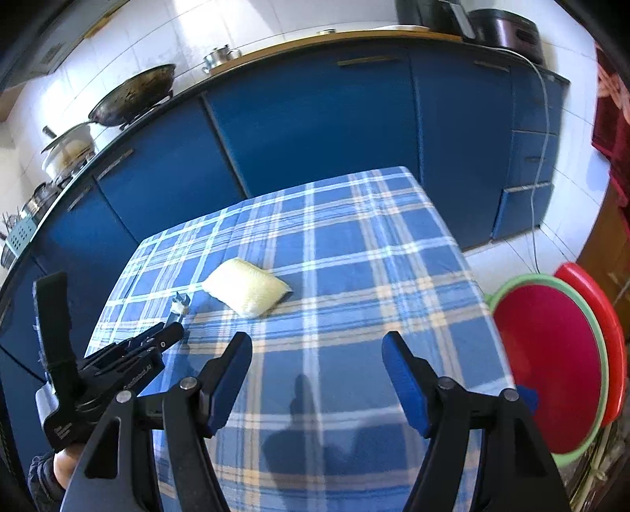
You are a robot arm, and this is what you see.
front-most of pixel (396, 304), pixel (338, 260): pixel (396, 304)
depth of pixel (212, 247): 323 mm
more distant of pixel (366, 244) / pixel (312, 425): pixel (366, 244)
